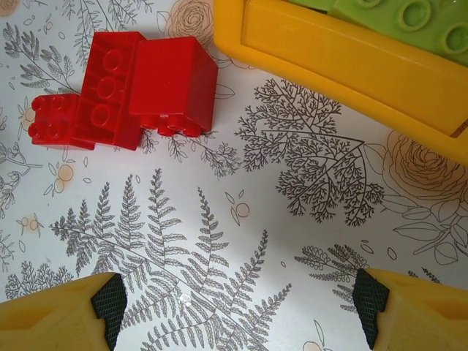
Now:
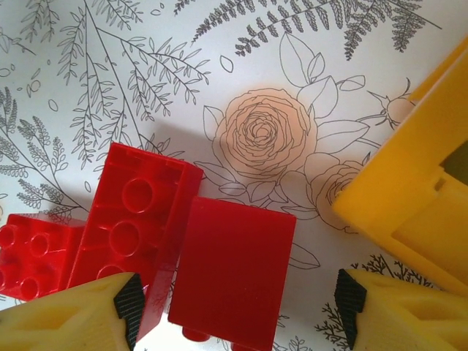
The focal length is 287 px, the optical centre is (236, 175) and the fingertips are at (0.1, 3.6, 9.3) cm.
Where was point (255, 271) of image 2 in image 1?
[174, 72]
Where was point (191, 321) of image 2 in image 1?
[143, 109]
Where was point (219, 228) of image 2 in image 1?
[153, 55]
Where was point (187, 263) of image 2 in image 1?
[138, 79]
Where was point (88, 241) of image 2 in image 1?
[84, 95]
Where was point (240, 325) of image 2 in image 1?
[168, 102]
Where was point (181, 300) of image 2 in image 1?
[137, 99]
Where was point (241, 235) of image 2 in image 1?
[165, 55]
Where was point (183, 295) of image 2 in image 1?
[138, 96]
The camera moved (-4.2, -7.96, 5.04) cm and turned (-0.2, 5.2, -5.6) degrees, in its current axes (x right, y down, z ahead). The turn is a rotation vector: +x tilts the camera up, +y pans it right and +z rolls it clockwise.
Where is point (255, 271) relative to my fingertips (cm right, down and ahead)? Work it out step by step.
Same point in image 1: (174, 72)
Lens distortion: small
Without the rotation = (174, 72) rotated by (0.2, -5.2, 5.6) degrees = (157, 62)
Parallax in y = 62 - 271 = -209 px
Pixels from centre = 62 - 175 = -113 px
Depth = (focal length * move down - pixels from centre * move ahead) / parallax = (287 * (-7.96) - (-113) * 5.04) / (-209) = (-2284.52 - (-569.52)) / (-209) = -1715 / (-209) = 8.2 cm
Right of the camera = (x - centre x) * depth / focal length = (255 - 236) * 8.2 / 287 = 0.5 cm
Down from the camera = (y - centre y) * depth / focal length = (271 - 175) * 8.2 / 287 = 2.7 cm
From the fingertips = (right, down, depth) - fingertips = (0.5, 2.7, 8.2) - (0.1, 3.6, 9.3) = (0.4, -0.9, -1.1) cm
Between the fingers? maybe
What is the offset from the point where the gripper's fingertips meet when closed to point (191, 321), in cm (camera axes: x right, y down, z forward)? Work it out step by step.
Same point in image 1: (143, 109)
Lens distortion: small
Without the rotation = (143, 109) rotated by (0.2, -5.2, 5.6) degrees = (121, 95)
Parallax in y = 95 - 321 = -226 px
Pixels from centre = 95 - 175 = -80 px
Depth = (focal length * move down - pixels from centre * move ahead) / parallax = (287 * (-7.96) - (-80) * 5.04) / (-226) = (-2284.52 - (-403.2)) / (-226) = -1881.32 / (-226) = 8.3 cm
Right of the camera = (x - centre x) * depth / focal length = (191 - 236) * 8.3 / 287 = -1.3 cm
Down from the camera = (y - centre y) * depth / focal length = (321 - 175) * 8.3 / 287 = 4.2 cm
From the fingertips = (right, down, depth) - fingertips = (-1.3, 4.2, 8.3) - (0.1, 3.6, 9.3) = (-1.4, 0.6, -1.0) cm
Between the fingers? yes
